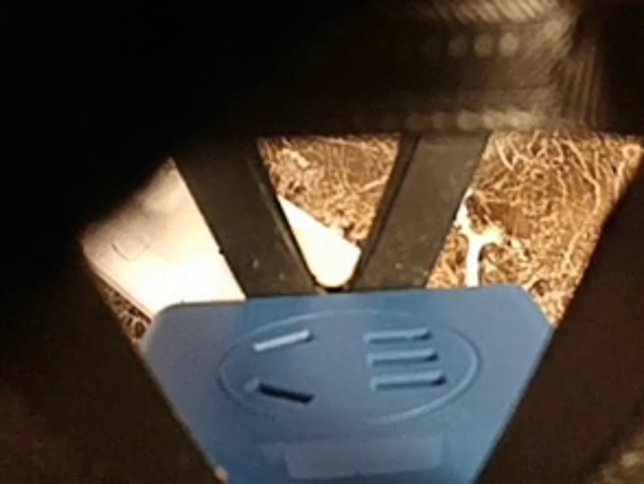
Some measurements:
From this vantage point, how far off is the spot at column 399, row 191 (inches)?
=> 4.4
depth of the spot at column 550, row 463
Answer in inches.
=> 1.7
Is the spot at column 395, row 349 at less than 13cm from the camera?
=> yes
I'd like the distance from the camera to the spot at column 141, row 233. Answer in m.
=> 0.325
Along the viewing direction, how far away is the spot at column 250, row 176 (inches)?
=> 4.3
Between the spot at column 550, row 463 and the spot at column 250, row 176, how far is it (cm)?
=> 7.4
